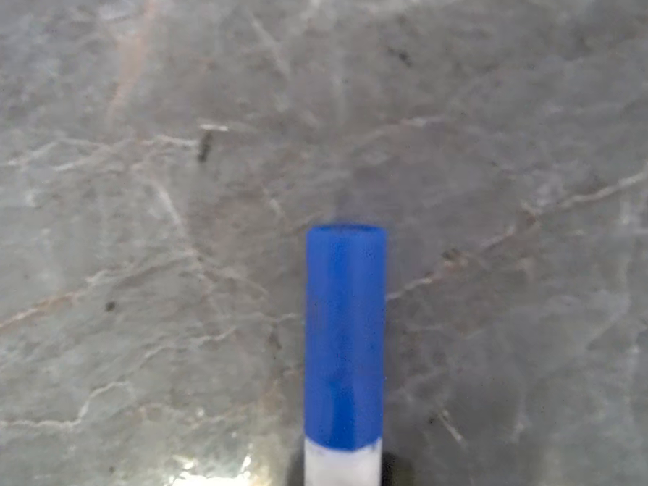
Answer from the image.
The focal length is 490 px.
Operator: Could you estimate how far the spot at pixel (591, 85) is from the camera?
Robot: The depth of the spot at pixel (591, 85) is 79 mm.
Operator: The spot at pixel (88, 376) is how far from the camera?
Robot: The distance from the camera to the spot at pixel (88, 376) comes out to 101 mm.
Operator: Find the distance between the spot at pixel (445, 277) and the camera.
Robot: The spot at pixel (445, 277) has a depth from the camera of 86 mm.
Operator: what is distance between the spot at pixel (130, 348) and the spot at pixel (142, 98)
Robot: A string stretched from the spot at pixel (130, 348) to the spot at pixel (142, 98) would measure 45 mm.
